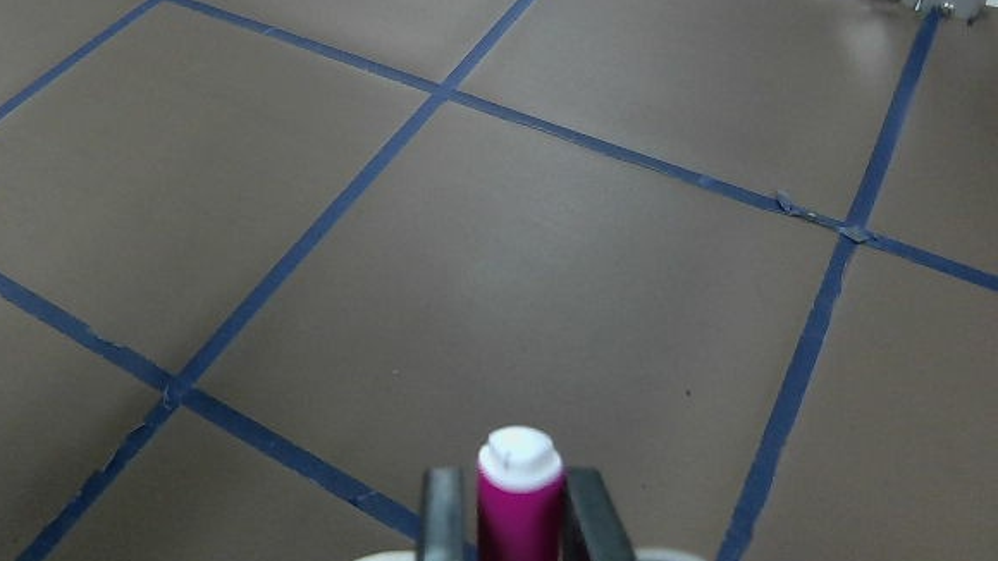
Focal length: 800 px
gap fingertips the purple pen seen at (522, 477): 1.0in
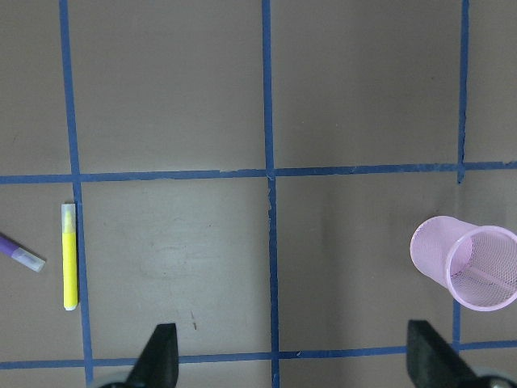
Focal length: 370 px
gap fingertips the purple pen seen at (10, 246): 17.4in
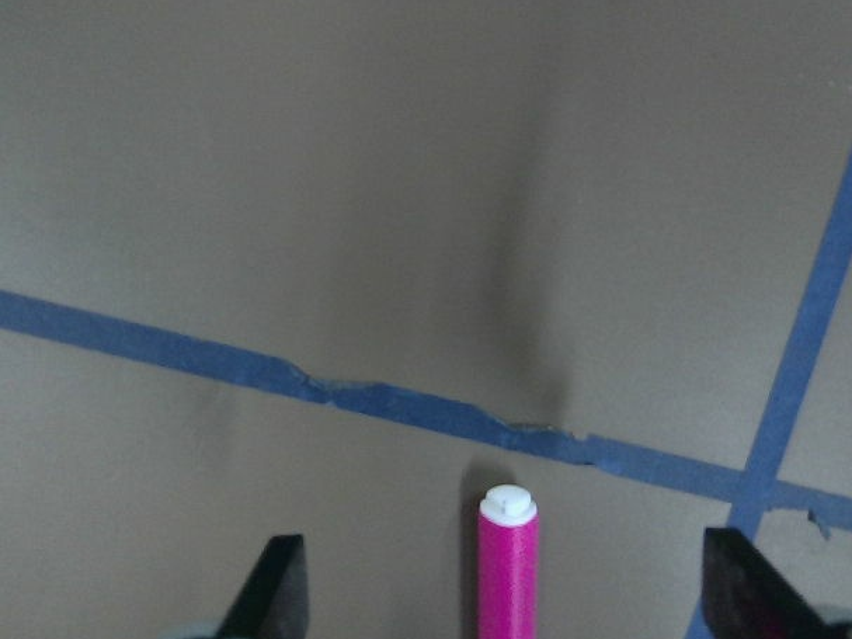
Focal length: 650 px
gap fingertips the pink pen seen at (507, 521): 0.4in
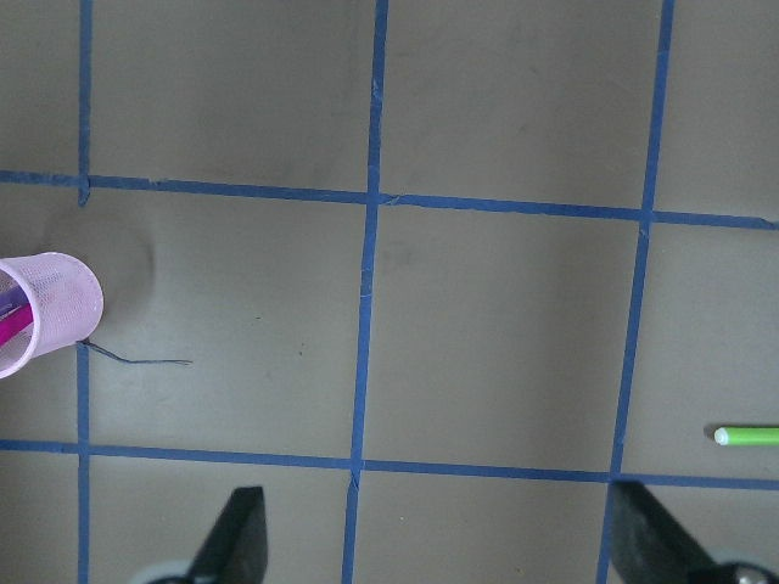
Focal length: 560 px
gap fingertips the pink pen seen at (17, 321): 17.1in
